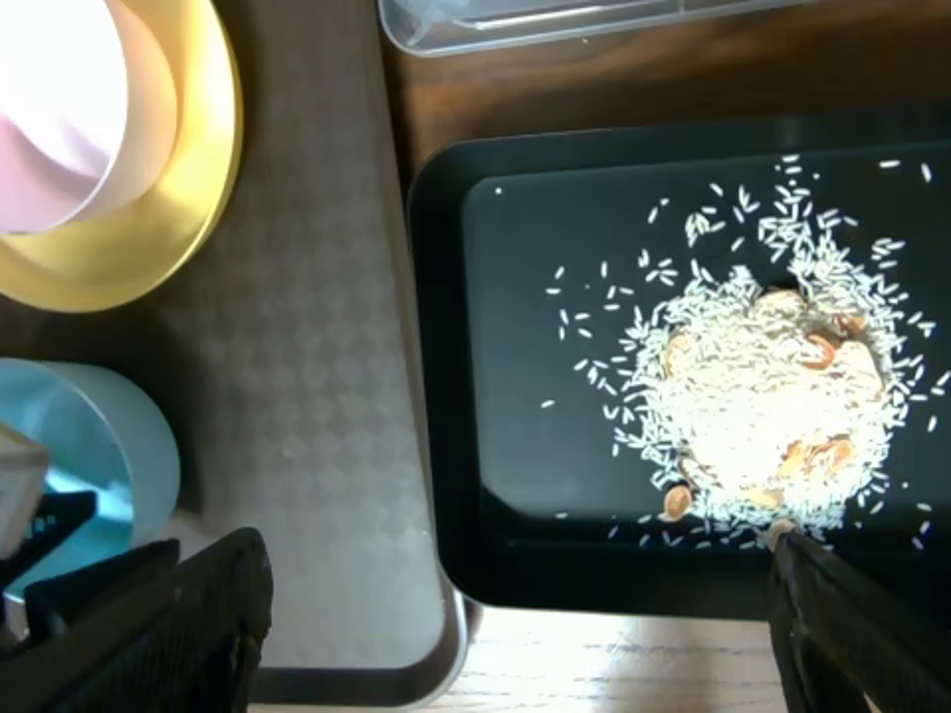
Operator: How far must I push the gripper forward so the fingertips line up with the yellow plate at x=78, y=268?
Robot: About 23.0 centimeters, forward only.
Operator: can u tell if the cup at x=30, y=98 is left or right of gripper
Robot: Left, no doubt.
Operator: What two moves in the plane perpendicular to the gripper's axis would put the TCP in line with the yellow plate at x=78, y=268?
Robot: You'd move 21.5 centimeters to the left and 2.1 centimeters down.
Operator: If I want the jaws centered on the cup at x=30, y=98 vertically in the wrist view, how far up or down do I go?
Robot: Approximately 5.6 centimeters up.
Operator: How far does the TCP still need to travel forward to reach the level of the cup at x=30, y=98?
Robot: About 25.0 centimeters.
